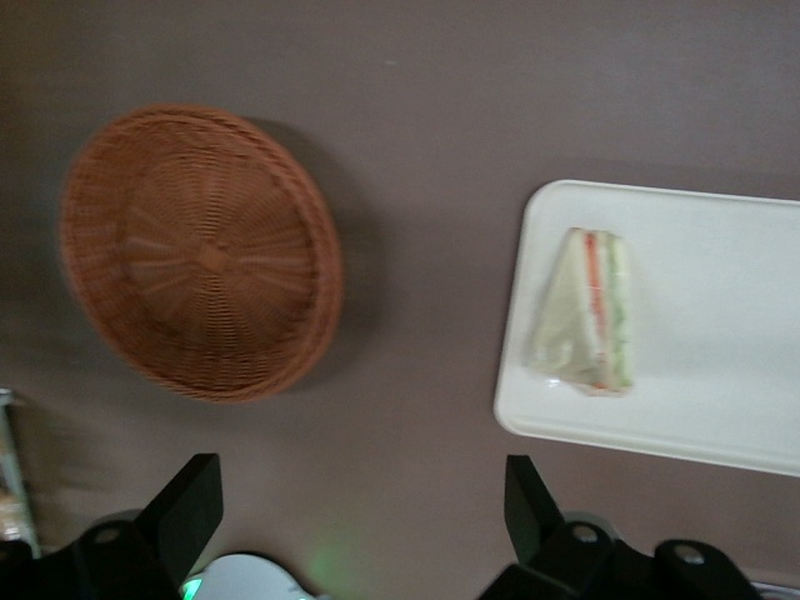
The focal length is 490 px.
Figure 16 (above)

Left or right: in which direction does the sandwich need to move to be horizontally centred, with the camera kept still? left
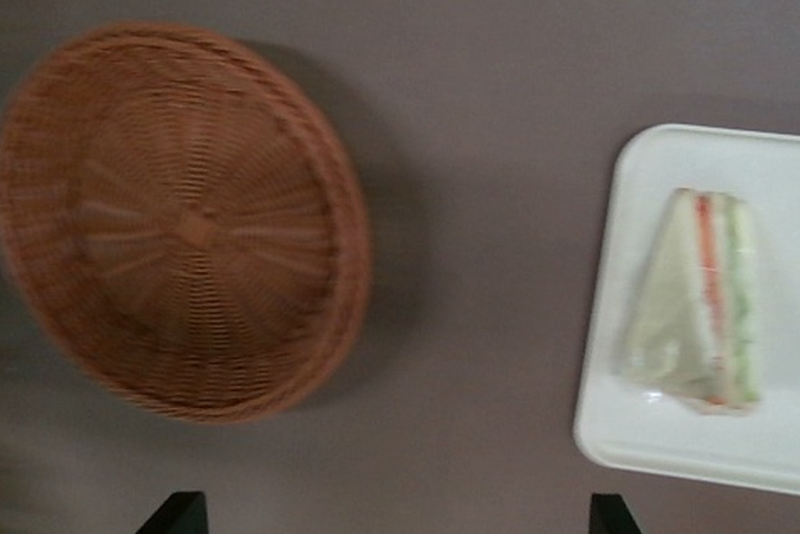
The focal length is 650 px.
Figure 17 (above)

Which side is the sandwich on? right
